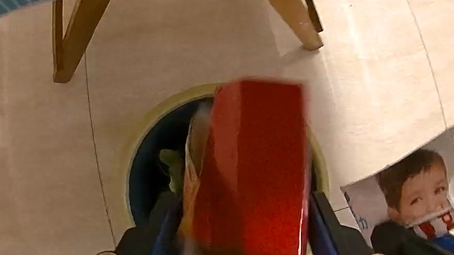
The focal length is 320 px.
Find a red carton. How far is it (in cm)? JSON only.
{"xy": [252, 194], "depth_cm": 10.0}
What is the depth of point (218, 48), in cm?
61.6
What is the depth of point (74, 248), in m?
0.517
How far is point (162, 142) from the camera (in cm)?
40.1
